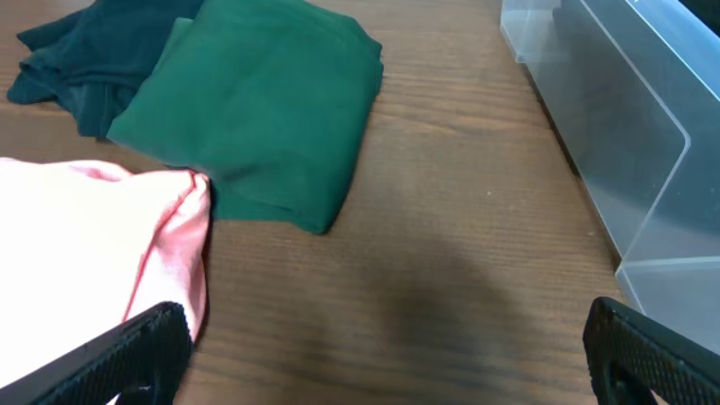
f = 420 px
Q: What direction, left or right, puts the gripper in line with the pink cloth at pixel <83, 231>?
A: Left.
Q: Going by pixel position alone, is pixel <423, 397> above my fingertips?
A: No.
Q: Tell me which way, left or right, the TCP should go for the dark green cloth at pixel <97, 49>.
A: Left.
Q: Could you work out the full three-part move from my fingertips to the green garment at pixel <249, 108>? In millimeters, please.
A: Left by 72 mm, then up by 1 mm, then forward by 159 mm.
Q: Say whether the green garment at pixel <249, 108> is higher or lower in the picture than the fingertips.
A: Higher.
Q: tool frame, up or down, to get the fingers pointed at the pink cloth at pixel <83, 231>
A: Down.
